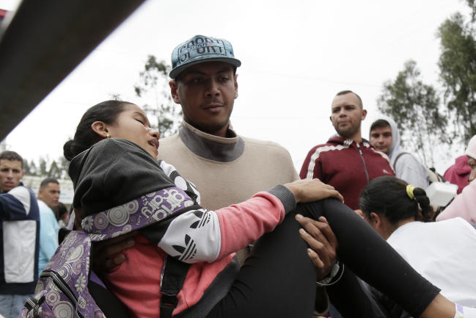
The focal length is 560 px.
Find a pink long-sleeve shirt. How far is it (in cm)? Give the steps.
Location: (199, 273)
Edge pixels: (122, 301), (282, 204)
Apparent span = √((282 - 122)² + (301 - 204)²) = 187 px
True span ≈ 39.7 cm
Depth = focal length · true span / apparent span = 560 · 39.7 / 187 = 118.9 cm
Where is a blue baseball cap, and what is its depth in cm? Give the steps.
Location: (202, 53)
Edge pixels: (172, 58), (232, 48)
Apparent span = √((232 - 172)² + (58 - 48)²) = 61 px
True span ≈ 18.4 cm
Depth = focal length · true span / apparent span = 560 · 18.4 / 61 = 168.9 cm
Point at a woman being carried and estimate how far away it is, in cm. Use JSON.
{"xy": [263, 284], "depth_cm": 118.2}
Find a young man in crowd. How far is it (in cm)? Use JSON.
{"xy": [349, 181], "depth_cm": 312.5}
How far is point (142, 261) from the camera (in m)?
1.19
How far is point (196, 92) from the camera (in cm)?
174.9
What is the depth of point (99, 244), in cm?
120.1
